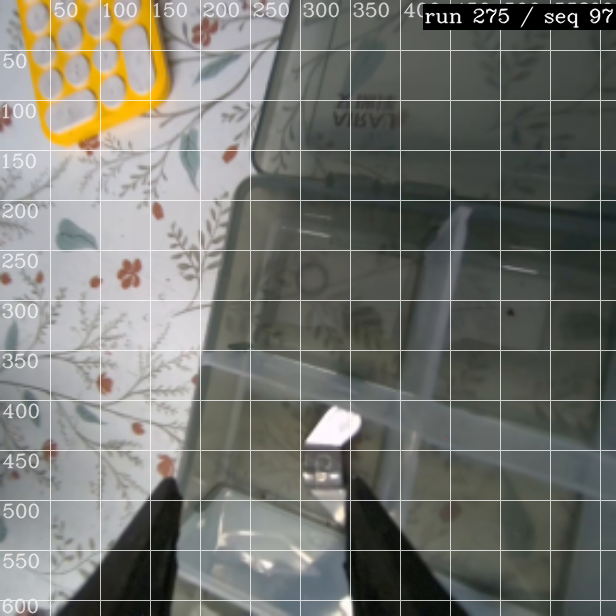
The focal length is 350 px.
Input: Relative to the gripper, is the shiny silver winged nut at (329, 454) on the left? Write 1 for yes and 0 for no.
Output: 0
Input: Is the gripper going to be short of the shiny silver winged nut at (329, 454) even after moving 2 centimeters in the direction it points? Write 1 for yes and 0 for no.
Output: 1
